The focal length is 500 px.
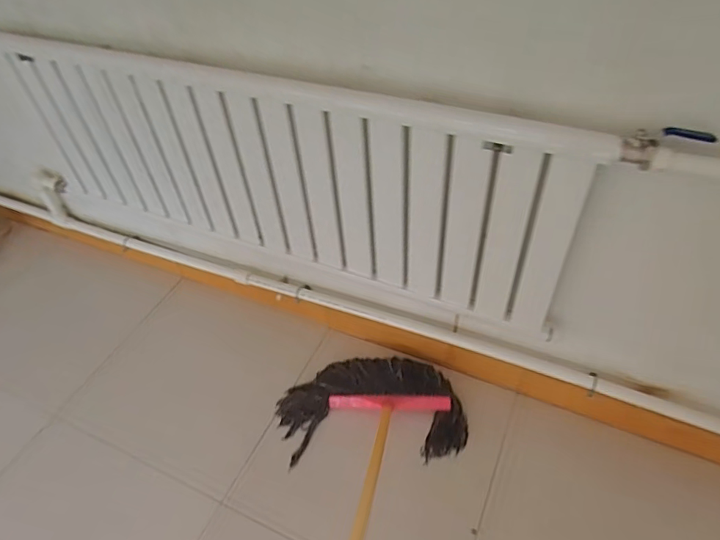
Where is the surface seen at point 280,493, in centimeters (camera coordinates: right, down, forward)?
(-21.9, 61.8, 139.4)

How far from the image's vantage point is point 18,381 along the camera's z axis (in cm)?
184.8

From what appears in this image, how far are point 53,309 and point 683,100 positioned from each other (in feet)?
7.118

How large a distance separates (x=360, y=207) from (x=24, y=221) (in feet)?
5.910

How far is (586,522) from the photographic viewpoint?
50.40 inches

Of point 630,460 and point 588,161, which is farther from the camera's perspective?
point 630,460

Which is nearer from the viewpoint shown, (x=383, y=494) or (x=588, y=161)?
(x=588, y=161)

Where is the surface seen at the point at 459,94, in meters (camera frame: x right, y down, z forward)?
(0.199, -0.351, 1.004)

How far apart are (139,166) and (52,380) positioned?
2.900 feet

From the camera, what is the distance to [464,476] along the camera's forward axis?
4.381 feet

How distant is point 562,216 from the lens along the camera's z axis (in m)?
0.940

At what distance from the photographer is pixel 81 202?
1.862 m

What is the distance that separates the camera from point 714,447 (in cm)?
133.6

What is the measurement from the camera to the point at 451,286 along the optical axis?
3.997 ft

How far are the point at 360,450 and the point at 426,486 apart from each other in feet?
0.709

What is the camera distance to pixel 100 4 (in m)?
1.222

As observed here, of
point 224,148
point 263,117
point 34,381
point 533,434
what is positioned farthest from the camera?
point 34,381

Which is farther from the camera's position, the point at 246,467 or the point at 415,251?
the point at 246,467

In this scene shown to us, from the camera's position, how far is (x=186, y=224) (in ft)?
5.203

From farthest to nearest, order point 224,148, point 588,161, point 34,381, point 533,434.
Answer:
point 34,381, point 533,434, point 224,148, point 588,161

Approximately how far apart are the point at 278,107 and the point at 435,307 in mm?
654

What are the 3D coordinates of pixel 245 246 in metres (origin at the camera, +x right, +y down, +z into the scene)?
(-0.343, -0.072, 1.513)

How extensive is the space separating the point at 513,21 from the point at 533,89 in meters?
0.124
